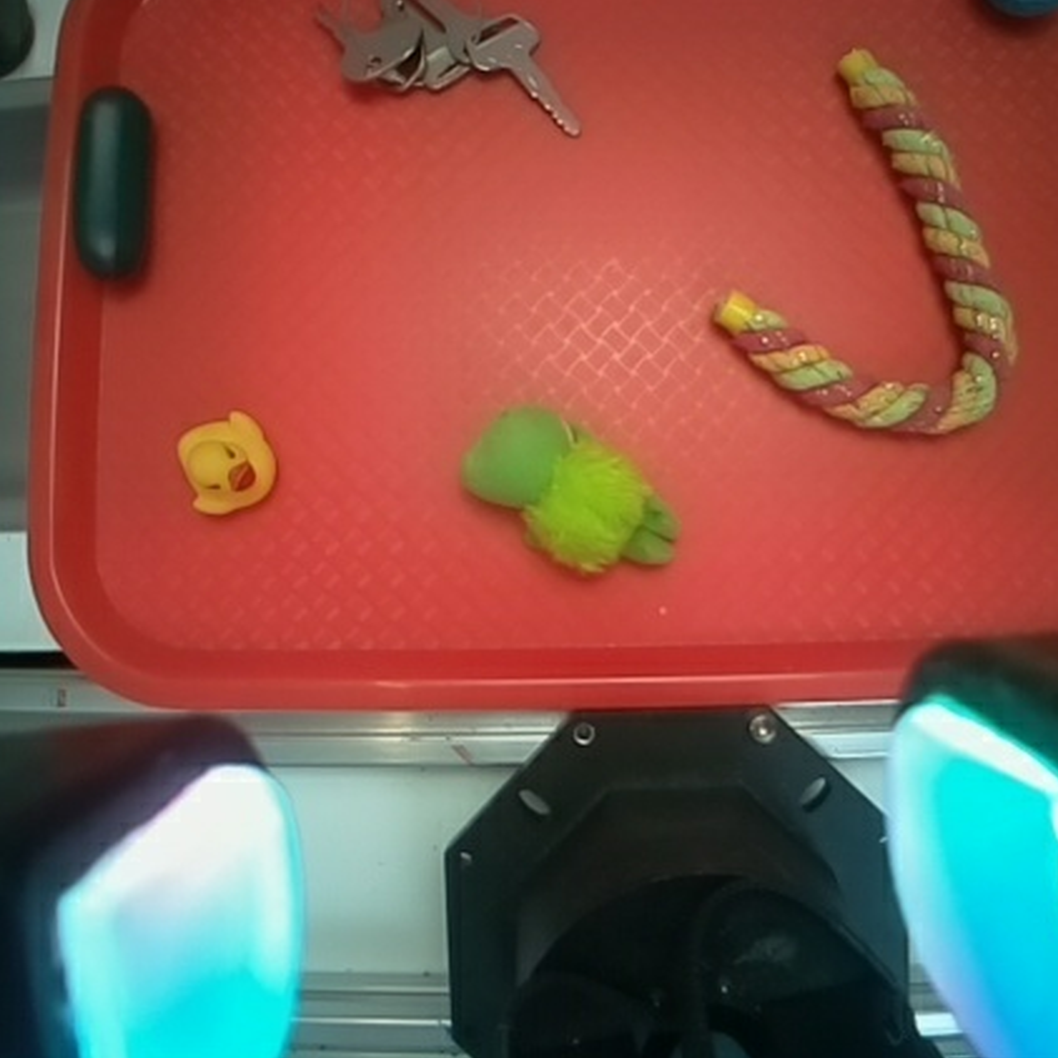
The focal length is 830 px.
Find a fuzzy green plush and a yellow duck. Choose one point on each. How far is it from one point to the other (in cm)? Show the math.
Fuzzy green plush: at (565, 487), depth ≈ 26.5 cm
Yellow duck: at (234, 467), depth ≈ 27.7 cm
Difference across the image ≈ 11.3 cm
Depth difference = 27.7 - 26.5 = 1.2 cm
Straight-line distance = sqrt(difference across the image^2 + depth difference^2) = sqrt(11.3^2 + 1.2^2) = 11.4 cm
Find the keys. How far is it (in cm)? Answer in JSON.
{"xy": [434, 38], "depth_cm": 29.2}
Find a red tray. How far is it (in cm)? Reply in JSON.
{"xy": [590, 612], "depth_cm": 28.2}
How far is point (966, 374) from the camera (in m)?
0.285
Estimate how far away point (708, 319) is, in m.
0.292
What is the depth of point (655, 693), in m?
0.270
